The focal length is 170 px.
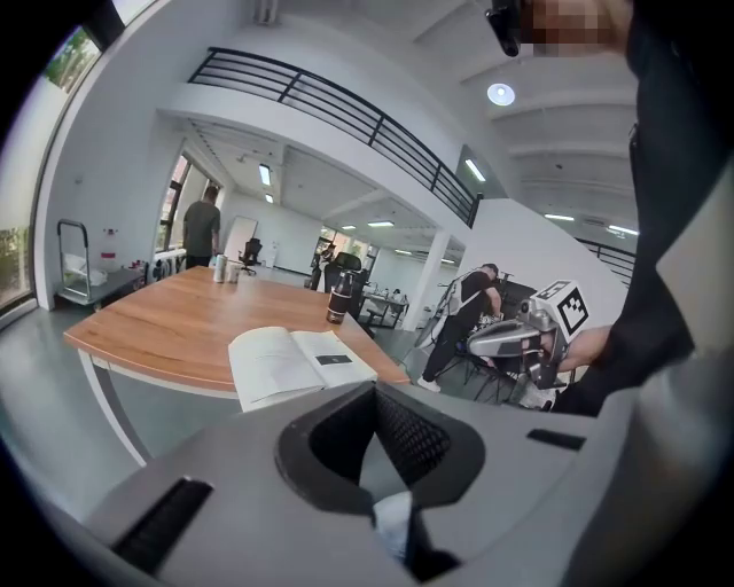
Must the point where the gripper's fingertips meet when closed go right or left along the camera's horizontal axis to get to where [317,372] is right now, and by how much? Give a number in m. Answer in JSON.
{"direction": "left", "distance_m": 0.136}

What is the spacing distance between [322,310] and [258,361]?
0.640 meters

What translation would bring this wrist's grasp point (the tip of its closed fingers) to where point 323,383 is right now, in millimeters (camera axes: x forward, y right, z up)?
(232, -109, -135)

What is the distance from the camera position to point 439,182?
10.328 ft

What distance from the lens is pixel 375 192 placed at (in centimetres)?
316.4

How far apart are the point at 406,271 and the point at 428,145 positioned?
3.981m

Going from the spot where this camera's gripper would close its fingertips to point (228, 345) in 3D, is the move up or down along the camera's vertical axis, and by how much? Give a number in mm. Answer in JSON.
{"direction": "down", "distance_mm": 83}

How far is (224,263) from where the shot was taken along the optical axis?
2.465 feet

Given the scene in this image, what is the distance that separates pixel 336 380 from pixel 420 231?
479.6 cm

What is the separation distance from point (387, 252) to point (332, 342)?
592.2 cm

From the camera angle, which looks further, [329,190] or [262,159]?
[329,190]

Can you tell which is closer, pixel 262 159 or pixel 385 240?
pixel 262 159

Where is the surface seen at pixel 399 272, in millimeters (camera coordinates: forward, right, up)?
(6245, 1032, 859)

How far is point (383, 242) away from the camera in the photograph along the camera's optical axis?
18.801ft

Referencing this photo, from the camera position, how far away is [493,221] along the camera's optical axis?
3339 mm

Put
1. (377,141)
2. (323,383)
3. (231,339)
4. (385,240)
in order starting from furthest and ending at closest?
(385,240), (377,141), (231,339), (323,383)

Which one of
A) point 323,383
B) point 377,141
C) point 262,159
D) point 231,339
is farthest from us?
point 262,159

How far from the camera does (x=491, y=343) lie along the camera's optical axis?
216mm

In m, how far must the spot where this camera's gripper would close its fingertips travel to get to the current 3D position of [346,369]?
0.365

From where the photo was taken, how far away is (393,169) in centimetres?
244.8

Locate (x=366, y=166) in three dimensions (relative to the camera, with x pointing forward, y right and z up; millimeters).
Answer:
(2250, -75, 1936)

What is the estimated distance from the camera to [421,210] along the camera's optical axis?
2.966 metres

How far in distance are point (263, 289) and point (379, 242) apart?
17.273 feet

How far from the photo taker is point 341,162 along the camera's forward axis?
2.077 m

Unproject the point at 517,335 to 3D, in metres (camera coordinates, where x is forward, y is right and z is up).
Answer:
(0.198, 0.205, -0.056)

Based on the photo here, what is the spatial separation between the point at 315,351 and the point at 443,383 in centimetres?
217.8

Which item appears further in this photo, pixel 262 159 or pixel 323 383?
pixel 262 159
